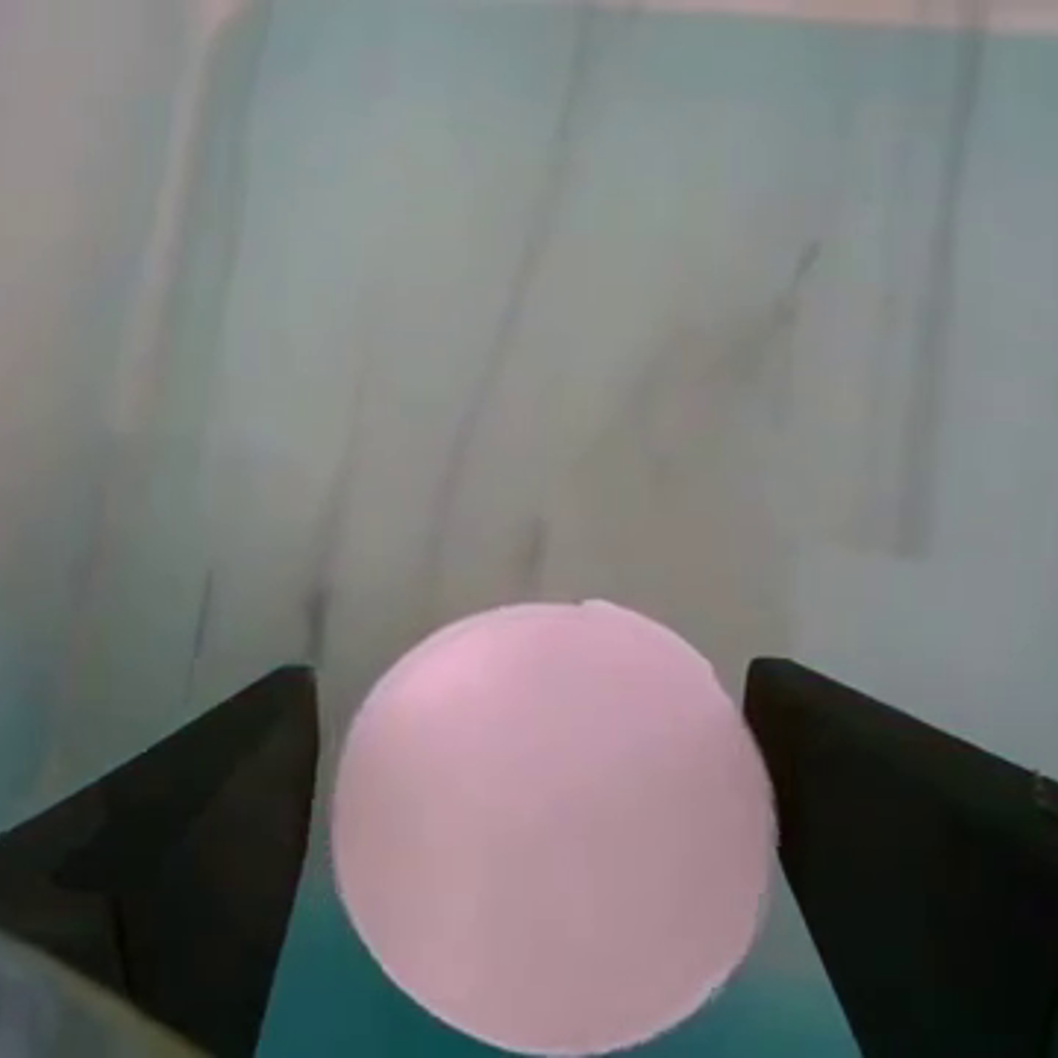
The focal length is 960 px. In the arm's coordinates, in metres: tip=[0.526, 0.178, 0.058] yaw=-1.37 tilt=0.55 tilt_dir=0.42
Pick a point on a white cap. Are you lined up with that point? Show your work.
White cap: pixel (553, 824)
Spot straight below the gripper: (526, 704)
Gap right in the picture ≈ 0.004 m
Gap up in the picture ≈ -0.012 m
Picture right, in the arm's axes = (cos(yaw), sin(yaw)) = (cos(-1.37), sin(-1.37)) = (0.199, -0.980)
Picture up, in the arm's axes = (-sin(yaw), cos(yaw)) = (0.980, 0.199)
Move = gap right × picture right + gap up × picture up = 0.004 × (0.199, -0.980) + (-0.012) × (0.980, 0.199) = (-0.011, -0.006) m
Goal = tip + move = (0.526, 0.178) + (-0.011, -0.006) = (0.515, 0.172) m
Length of the move = √((-0.011)² + (-0.006)²) = 0.013 m
Lined up (within 0.02 m)? 0.013 < 0.02, so yes
